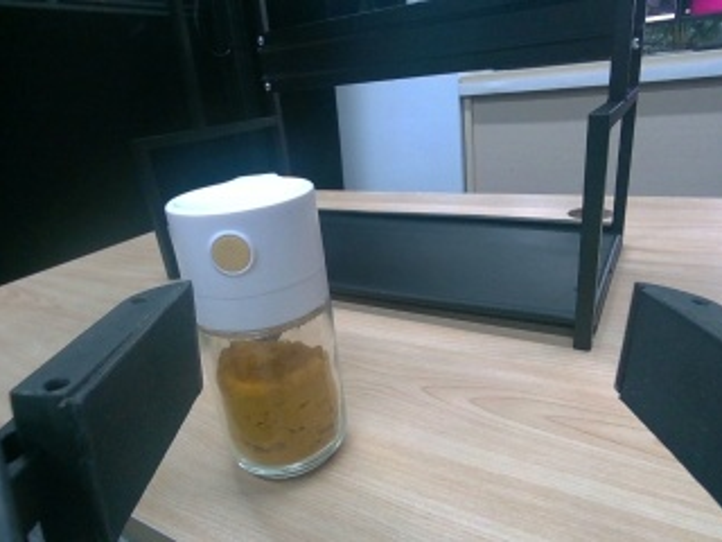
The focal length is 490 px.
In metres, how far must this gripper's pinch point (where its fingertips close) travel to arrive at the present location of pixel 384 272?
0.29

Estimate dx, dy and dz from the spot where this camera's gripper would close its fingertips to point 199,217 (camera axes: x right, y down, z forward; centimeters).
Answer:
(-6.2, -2.4, 4.9)

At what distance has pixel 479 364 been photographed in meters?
0.28

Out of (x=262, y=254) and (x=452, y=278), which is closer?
(x=262, y=254)

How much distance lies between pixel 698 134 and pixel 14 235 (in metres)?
1.85

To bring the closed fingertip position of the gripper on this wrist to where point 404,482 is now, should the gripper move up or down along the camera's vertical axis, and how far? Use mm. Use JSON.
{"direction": "down", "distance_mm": 80}

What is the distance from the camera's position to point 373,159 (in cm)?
192.6

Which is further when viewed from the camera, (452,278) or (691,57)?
(691,57)

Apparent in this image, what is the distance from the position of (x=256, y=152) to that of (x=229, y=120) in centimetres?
125.7

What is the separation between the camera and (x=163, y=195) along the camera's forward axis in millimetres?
449

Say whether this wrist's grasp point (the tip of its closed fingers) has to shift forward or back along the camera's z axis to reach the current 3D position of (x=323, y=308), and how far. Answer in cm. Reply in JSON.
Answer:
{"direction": "forward", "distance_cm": 8.0}

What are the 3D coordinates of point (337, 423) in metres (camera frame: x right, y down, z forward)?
(-0.010, 0.065, 0.211)

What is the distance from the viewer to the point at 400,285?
37.3cm

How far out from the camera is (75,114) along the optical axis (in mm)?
1312

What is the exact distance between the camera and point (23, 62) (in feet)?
3.89

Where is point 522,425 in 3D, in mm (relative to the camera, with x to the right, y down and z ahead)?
(74, 71, 225)

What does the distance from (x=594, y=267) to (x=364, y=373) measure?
137 mm

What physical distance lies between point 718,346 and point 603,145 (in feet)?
0.61

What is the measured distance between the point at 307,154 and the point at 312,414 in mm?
1670

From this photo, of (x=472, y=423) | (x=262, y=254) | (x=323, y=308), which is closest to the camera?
(x=262, y=254)

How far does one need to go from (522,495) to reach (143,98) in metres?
1.59

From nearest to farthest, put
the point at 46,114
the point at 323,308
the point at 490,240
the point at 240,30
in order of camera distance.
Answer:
the point at 323,308, the point at 490,240, the point at 46,114, the point at 240,30

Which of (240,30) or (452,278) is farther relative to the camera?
(240,30)

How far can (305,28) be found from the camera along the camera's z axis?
508 millimetres

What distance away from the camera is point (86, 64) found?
1.32 metres

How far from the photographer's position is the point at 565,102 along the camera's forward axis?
4.955 feet

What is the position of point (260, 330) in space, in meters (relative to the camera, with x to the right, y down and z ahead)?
(-0.036, 0.022, 0.178)
